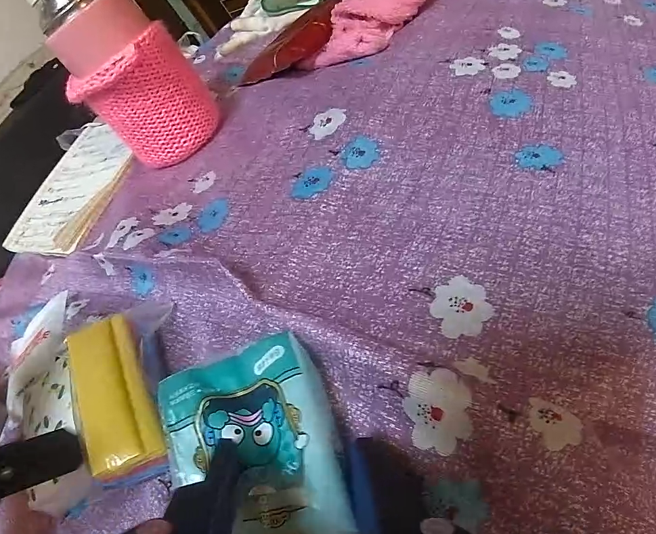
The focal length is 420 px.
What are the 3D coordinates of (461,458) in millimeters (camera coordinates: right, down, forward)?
(40, 54, 108)

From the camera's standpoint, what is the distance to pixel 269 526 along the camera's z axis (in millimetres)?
100

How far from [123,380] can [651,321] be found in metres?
0.201

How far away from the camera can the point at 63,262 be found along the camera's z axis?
11.57 inches

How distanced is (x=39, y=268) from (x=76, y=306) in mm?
126

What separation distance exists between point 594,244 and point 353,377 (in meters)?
0.103

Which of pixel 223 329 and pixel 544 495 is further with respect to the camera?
pixel 223 329

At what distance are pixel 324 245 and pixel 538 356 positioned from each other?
100mm

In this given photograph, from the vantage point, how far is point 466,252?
0.506 ft

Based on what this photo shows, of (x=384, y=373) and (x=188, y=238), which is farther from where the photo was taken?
(x=188, y=238)

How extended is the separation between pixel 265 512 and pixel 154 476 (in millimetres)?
63

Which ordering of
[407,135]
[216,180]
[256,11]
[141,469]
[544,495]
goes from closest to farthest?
[544,495] → [141,469] → [407,135] → [216,180] → [256,11]

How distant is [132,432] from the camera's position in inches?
5.19

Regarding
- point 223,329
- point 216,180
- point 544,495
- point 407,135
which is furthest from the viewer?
point 216,180

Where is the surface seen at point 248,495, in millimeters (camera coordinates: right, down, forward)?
(-22, 65, 105)

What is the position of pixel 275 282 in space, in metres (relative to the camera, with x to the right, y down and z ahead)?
(-0.022, 0.007, 0.178)

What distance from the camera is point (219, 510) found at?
8.1 centimetres

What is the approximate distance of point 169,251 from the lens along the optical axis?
22.5 centimetres

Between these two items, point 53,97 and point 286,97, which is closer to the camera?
point 286,97

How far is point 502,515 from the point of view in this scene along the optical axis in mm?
94

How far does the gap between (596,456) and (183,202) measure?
0.255 meters

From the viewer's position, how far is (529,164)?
0.170 m

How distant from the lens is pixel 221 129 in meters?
0.308
